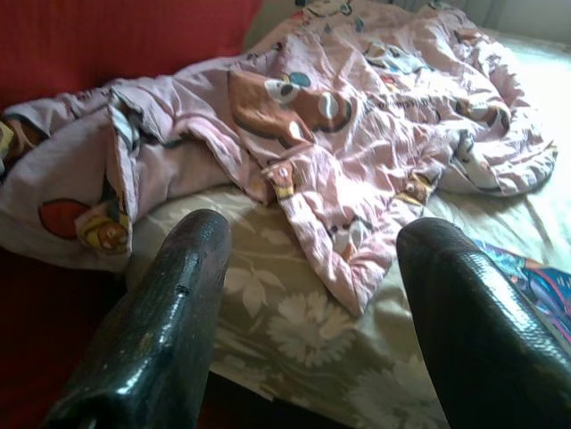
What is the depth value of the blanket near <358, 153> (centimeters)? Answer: It's roughly 61.9cm from the lens.
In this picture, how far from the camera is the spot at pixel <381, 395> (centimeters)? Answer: 46.4cm or so.
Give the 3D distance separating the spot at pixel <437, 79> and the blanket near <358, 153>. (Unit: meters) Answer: Around 0.487m, point to point.
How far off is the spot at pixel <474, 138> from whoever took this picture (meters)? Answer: About 0.689m from the camera.
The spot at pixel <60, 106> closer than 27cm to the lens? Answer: No
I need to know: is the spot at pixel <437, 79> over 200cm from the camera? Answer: No
